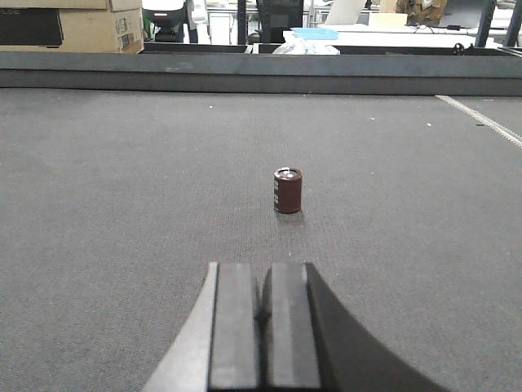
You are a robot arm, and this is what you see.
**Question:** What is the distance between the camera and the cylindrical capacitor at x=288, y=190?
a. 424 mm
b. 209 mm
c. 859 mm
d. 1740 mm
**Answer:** a

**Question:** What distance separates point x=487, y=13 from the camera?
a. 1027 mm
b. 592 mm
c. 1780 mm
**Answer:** c

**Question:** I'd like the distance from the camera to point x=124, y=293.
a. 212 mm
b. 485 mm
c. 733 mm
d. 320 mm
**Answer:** d

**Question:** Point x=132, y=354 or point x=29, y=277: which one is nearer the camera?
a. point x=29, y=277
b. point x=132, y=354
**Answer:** b

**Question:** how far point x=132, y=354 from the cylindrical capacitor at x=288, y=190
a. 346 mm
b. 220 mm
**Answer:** b

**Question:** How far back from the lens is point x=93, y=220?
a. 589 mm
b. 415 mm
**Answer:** b

